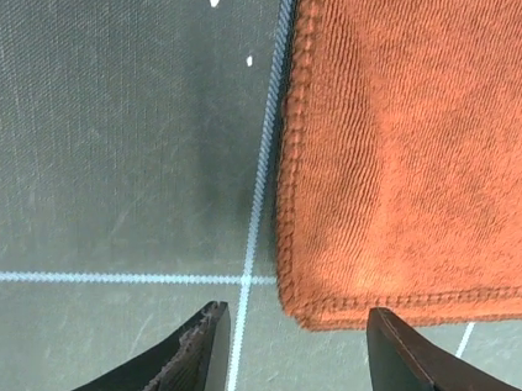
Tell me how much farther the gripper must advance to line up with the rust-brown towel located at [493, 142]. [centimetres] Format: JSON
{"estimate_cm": 5.5}
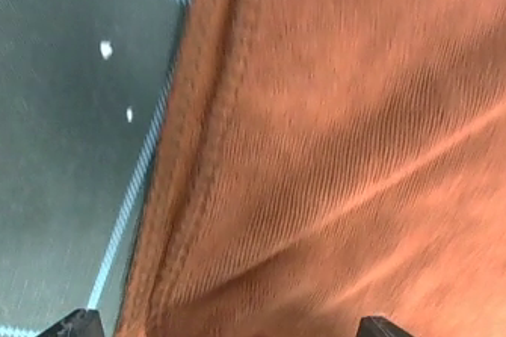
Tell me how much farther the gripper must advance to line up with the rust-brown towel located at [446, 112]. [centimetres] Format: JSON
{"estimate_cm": 6.8}
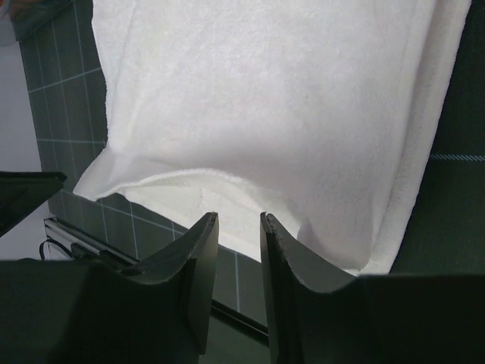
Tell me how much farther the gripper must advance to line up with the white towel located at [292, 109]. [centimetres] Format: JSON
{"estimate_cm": 10.7}
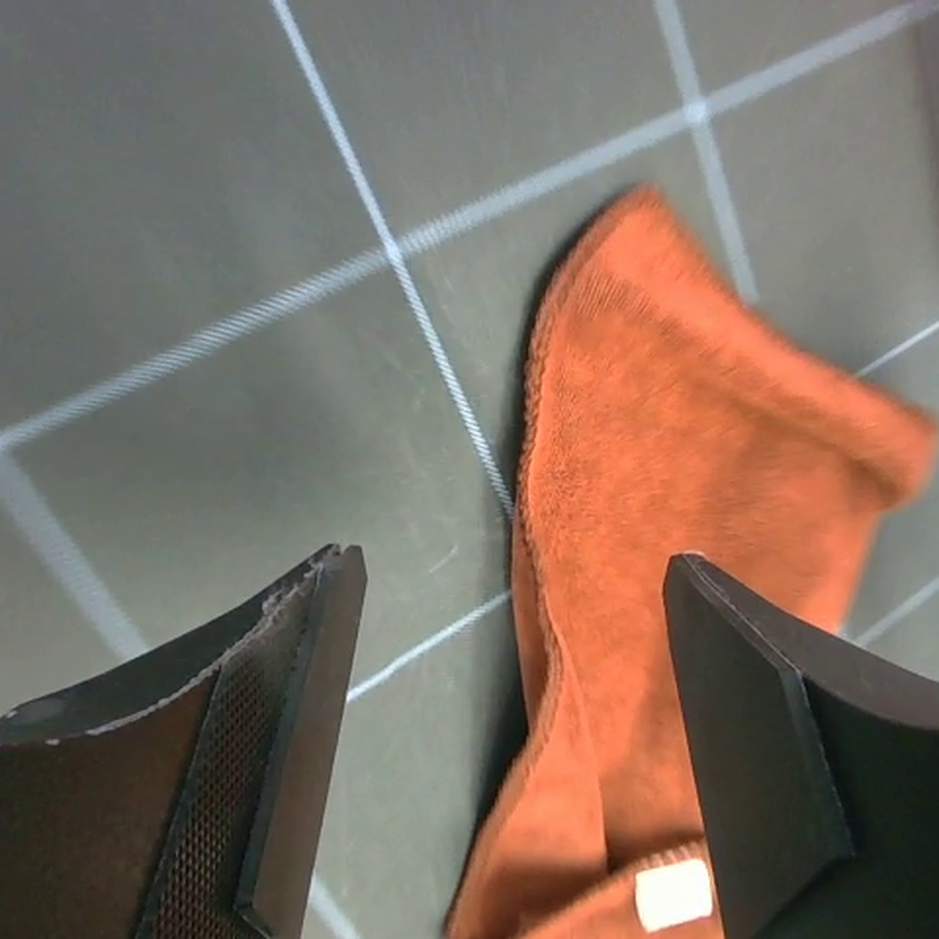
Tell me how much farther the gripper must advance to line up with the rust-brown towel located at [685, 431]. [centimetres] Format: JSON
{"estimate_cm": 9.1}
